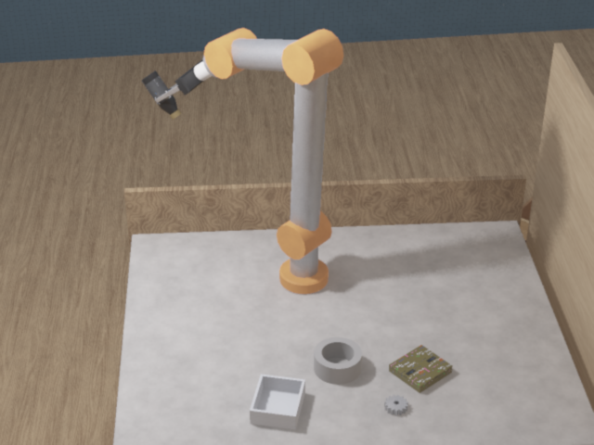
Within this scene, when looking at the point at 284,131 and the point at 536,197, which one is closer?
the point at 536,197

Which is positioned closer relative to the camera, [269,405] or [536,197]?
[269,405]

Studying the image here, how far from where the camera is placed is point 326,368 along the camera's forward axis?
2609mm

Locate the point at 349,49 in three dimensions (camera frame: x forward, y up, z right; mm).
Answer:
(5547, 839, 254)

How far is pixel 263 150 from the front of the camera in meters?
4.759

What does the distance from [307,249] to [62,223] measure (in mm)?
1747

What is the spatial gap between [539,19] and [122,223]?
8.277 feet

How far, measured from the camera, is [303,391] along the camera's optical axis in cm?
258.0

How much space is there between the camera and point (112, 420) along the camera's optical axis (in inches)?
135.83

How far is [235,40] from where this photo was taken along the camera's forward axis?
2792 millimetres

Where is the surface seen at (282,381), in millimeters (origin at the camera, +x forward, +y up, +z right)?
(2589, -360, -33)

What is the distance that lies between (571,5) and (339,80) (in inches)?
50.85

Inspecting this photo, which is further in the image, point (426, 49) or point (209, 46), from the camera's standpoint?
point (426, 49)

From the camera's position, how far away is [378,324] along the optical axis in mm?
2807

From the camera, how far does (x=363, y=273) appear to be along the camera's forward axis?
2.979 meters

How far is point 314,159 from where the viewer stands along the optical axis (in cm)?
270.0

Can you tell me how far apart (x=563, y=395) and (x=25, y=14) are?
3.550m
